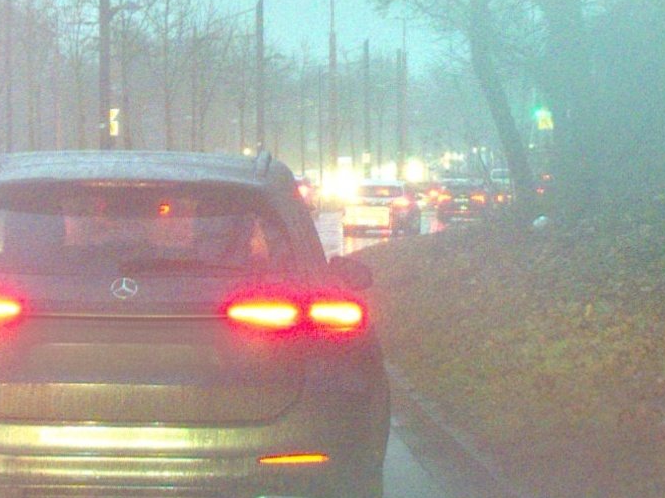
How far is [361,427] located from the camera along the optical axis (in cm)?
1125

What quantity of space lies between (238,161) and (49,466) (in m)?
1.17

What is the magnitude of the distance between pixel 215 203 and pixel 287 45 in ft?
1.86

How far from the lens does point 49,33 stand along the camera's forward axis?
440 inches

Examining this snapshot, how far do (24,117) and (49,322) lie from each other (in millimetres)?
671

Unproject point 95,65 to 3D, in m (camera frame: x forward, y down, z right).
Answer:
(11.25, -0.60, -0.78)

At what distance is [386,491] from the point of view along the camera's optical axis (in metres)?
11.2

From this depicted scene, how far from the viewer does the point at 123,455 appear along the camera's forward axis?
1120cm

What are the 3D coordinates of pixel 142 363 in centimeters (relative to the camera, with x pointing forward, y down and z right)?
(1121, 37, -62)

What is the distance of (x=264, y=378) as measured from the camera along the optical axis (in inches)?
443

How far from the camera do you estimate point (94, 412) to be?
1123cm

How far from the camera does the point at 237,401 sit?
36.8ft

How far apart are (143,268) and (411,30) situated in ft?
3.84

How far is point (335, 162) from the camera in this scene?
36.9 ft

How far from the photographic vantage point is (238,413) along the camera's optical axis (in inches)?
442

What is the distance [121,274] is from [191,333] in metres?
0.30

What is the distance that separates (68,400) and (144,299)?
41 cm

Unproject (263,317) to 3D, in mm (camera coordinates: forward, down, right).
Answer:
(11252, 223, -224)
